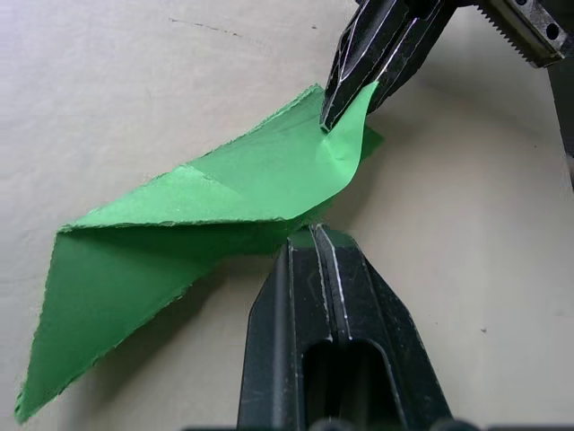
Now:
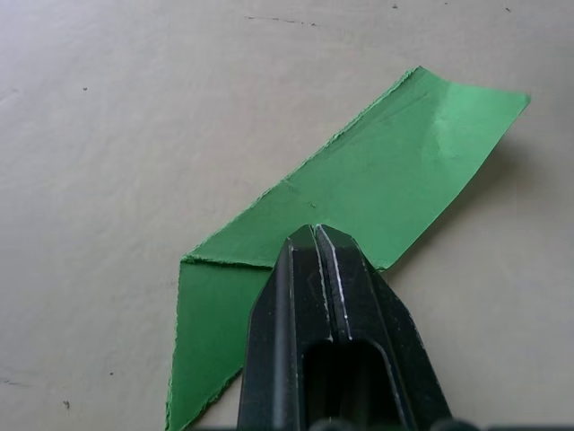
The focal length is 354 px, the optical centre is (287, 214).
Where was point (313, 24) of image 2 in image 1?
[235, 34]
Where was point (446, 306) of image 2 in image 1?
hidden
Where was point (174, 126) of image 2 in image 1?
[83, 116]
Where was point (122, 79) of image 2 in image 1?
[32, 64]
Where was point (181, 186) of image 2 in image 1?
[83, 175]
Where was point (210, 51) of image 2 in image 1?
[130, 48]
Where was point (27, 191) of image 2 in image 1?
out of view
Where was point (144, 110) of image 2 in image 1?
[53, 98]
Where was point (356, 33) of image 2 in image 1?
[275, 47]
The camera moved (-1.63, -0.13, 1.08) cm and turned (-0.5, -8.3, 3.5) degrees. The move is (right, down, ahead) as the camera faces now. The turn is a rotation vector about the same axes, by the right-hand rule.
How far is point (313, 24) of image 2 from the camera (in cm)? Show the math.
Match in image 1: (235, 34)
Lens distortion: small
With the camera's turn undone = (235, 34) rotated by (0.5, 8.3, -3.5) degrees = (276, 34)
Parallax in x = 276 - 313 = -37 px
Pixels from centre = 276 - 287 = -11 px
Depth = (focal length * move right - pixels from centre * move ahead) / parallax = (354 * (-1.63) - (-11) * 1.08) / (-37) = (-577.02 - (-11.88)) / (-37) = -565.14 / (-37) = 15.3 cm
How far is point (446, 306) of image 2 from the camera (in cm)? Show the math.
Match in image 1: hidden, so can't triangulate
Depth ≈ 9.5 cm
